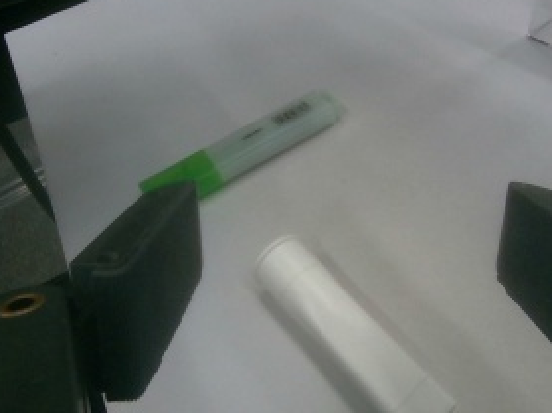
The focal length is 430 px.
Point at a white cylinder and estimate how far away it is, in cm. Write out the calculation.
Location: (392, 380)
Edge pixels: (333, 354), (370, 319)
Apparent size = sqrt((370 - 333)^2 + (354 - 319)^2) = 51 px
True size: about 1.8 cm
Distance = focal length * true size / apparent size = 430 * 1.8 / 51 = 15.2 cm
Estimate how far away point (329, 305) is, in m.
0.161
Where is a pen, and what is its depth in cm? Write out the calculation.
Location: (218, 163)
Edge pixels: (233, 133), (251, 166)
Apparent size = sqrt((251 - 233)^2 + (166 - 133)^2) = 38 px
True size: about 2.2 cm
Distance = focal length * true size / apparent size = 430 * 2.2 / 38 = 24.9 cm
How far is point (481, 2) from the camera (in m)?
0.312
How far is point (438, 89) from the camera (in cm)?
26.1
